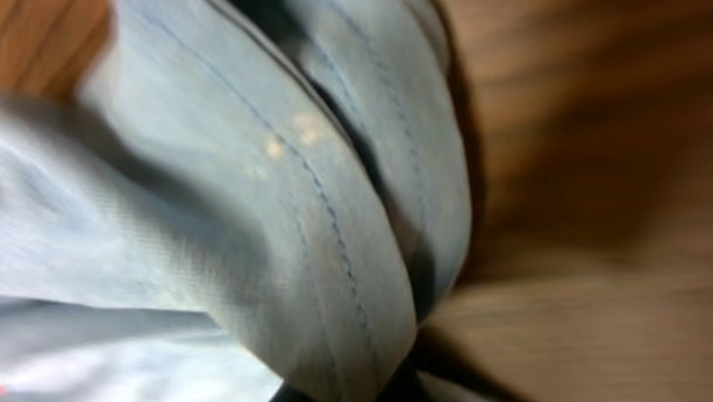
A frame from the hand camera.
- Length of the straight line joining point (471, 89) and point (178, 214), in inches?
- approximately 3.3in
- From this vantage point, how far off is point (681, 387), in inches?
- approximately 3.3in
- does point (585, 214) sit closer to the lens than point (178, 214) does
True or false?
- true
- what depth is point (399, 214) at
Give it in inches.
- approximately 3.2in
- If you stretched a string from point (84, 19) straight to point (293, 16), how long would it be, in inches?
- approximately 2.4in
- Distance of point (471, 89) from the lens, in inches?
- approximately 2.7in
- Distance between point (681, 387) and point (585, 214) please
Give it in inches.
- approximately 1.9in
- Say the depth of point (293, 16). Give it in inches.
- approximately 2.8in
